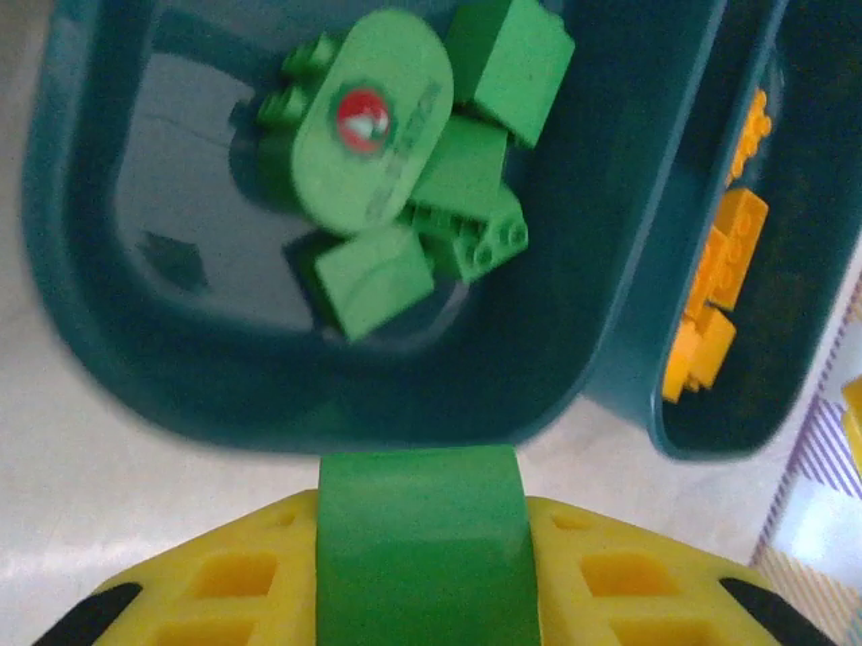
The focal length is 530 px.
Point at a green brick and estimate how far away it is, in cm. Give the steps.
Position in the image: (375, 275)
Edges: (327, 303), (423, 251)
Size in the image = √((423 - 327)² + (303 - 251)²) = 109 px
Actual size ≈ 3.8 cm
Distance = focal length · actual size / size in the image = 530 · 3.8 / 109 = 18.5 cm
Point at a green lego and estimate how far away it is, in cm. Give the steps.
Position in the image: (509, 47)
Edges: (445, 38), (559, 84)
Size in the image = √((559 - 445)² + (84 - 38)²) = 123 px
Actual size ≈ 4.2 cm
Distance = focal length · actual size / size in the image = 530 · 4.2 / 123 = 18.1 cm
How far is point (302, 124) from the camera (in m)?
0.135
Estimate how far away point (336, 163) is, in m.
0.142
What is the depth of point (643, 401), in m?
0.215
